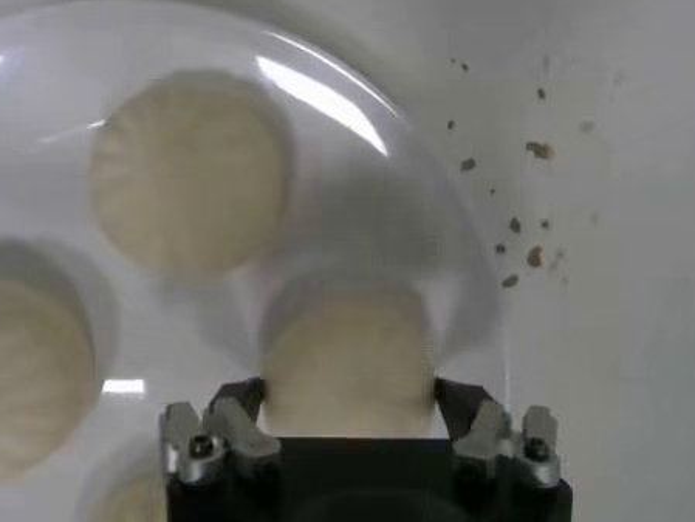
The surface at (222, 51): less than 10 cm from camera?
(A) No (B) Yes
A
How far is the surface at (318, 152) from me, looking through this camera?
(A) 5.5 cm (B) 11.3 cm (C) 48.1 cm (D) 23.3 cm
D
From the camera's point of view, is the surface at (652, 341) more than 60 cm away?
(A) No (B) Yes
A
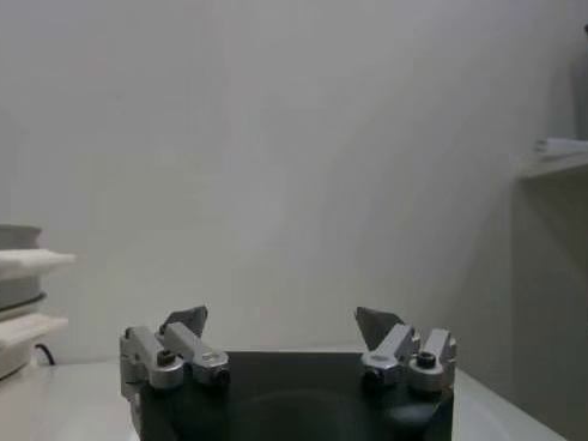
The surface at (417, 107): less than 41 cm from camera?
(A) No (B) Yes
A
How far is the surface at (559, 217) from me, looking through this camera?
(A) 79.2 cm (B) 41.6 cm (C) 286.1 cm (D) 150.5 cm
A
From the camera's point of view, is the surface at (274, 276) more than 150 cm away?
(A) No (B) Yes
A
